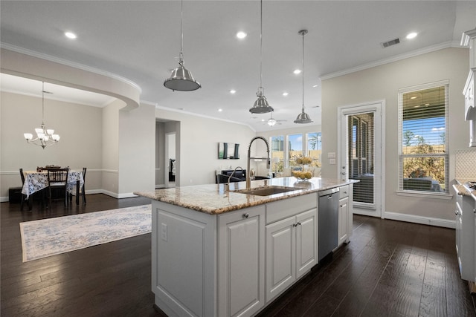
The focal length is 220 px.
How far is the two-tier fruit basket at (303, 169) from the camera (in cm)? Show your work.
Edge pixels: (302, 156), (302, 179)
True span ≈ 32.1 cm
Apparent span = 179 - 156 = 23 px
Depth = focal length · true span / apparent span = 220 · 32.1 / 23 = 307.0 cm
